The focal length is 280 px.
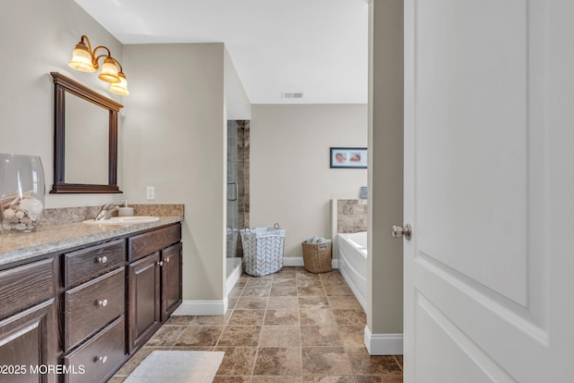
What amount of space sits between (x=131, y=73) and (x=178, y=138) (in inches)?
28.9

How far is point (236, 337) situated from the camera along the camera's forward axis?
222 centimetres

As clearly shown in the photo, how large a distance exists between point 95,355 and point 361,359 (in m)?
1.60

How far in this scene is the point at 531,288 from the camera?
50 cm

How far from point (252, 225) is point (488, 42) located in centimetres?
401

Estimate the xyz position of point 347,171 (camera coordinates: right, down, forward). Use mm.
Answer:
(938, -311, 4369)

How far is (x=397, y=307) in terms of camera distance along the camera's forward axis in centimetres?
202

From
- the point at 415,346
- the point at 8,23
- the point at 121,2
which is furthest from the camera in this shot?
the point at 121,2

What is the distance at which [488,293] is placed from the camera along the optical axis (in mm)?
611

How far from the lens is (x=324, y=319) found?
251 centimetres

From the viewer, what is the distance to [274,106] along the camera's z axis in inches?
173

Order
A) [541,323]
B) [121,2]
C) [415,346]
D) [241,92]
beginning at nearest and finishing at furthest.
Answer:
1. [541,323]
2. [415,346]
3. [121,2]
4. [241,92]

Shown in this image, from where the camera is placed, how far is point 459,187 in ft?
2.35

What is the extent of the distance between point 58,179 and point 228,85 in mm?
1665

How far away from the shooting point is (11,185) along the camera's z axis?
149 centimetres

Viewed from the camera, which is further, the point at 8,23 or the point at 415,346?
the point at 8,23

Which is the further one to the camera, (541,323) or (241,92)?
(241,92)

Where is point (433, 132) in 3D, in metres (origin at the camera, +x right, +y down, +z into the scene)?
(0.45, -0.18, 0.86)

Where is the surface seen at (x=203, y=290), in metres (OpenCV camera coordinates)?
(-0.77, 0.91, 2.60)

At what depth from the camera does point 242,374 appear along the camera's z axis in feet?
5.80

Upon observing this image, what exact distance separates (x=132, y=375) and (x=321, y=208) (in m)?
3.14

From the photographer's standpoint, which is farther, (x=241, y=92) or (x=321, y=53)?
(x=241, y=92)

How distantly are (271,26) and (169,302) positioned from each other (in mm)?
2420
